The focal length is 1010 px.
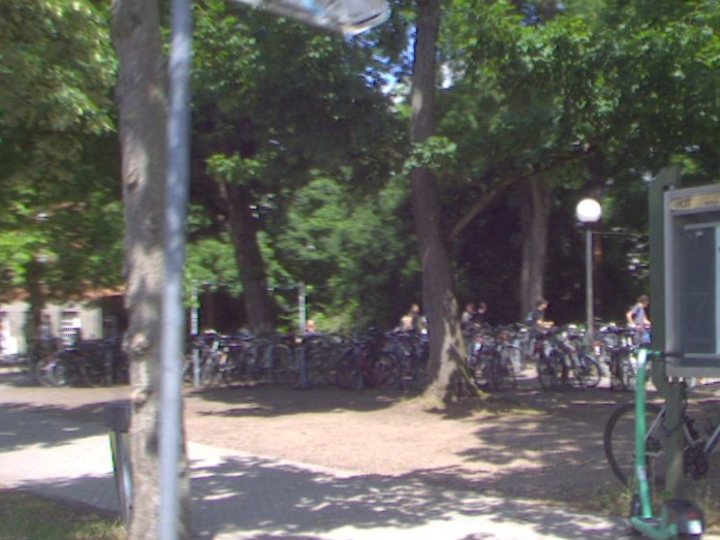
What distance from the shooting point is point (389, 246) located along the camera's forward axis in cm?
3439

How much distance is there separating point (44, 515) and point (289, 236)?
35.6m

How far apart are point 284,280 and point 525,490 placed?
40266 millimetres

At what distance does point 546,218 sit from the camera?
30192mm

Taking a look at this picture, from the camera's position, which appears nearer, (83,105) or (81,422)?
(83,105)

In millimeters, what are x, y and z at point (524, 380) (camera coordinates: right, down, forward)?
(3595, 2307, 21771)

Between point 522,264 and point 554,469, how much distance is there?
83.4 ft

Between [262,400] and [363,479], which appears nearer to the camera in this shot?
[363,479]

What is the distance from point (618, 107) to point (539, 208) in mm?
18016

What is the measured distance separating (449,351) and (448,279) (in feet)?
3.18

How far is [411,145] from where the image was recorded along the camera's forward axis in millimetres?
14164

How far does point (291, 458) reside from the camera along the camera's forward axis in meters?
10.4

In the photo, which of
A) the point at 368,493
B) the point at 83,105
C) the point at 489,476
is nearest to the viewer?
the point at 368,493

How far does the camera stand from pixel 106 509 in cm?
781

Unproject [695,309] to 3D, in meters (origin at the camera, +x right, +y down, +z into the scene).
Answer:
(2.28, 0.25, 6.75)

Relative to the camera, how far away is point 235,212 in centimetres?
2454

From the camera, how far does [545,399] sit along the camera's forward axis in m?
16.2

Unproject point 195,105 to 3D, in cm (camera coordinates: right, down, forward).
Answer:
(-50, -48, 316)

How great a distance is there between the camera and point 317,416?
46.5ft

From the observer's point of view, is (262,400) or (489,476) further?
(262,400)

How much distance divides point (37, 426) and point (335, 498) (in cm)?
787

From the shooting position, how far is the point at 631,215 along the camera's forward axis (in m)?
37.8

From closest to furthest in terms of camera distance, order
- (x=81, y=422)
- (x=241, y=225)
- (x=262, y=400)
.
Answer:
1. (x=81, y=422)
2. (x=262, y=400)
3. (x=241, y=225)
